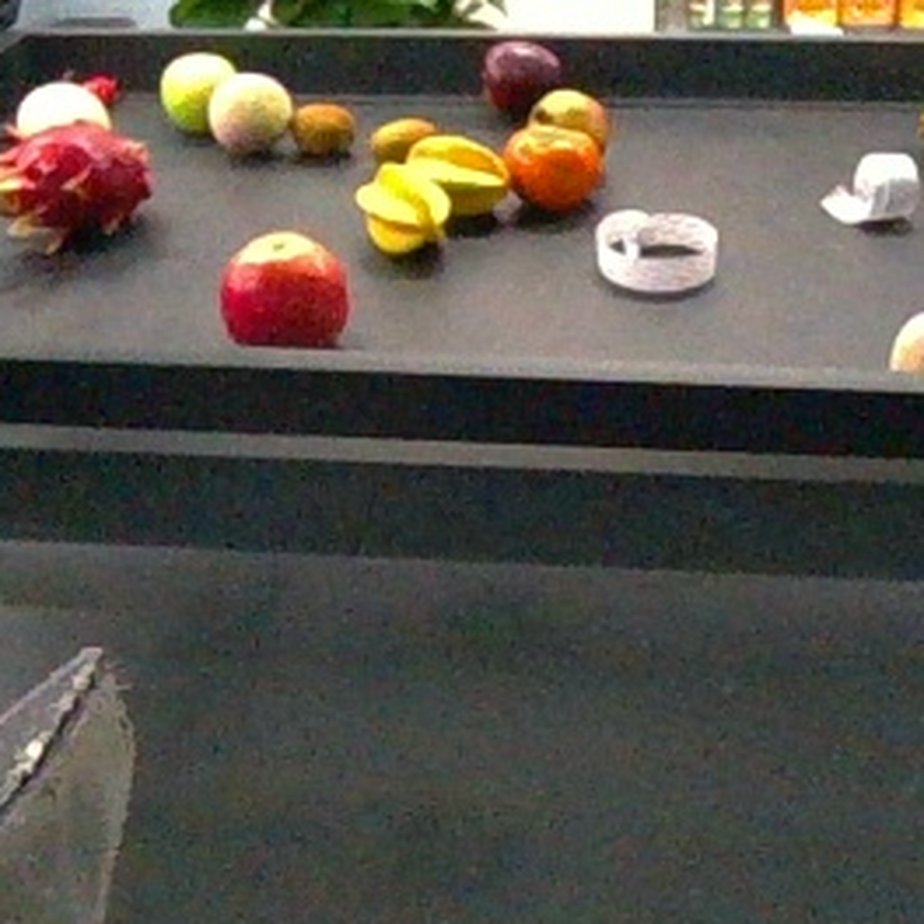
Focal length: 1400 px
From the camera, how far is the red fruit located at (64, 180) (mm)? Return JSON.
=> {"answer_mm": 1187}
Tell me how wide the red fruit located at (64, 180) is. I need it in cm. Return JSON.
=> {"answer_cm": 9.2}
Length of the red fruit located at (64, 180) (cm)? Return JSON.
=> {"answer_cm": 13.5}
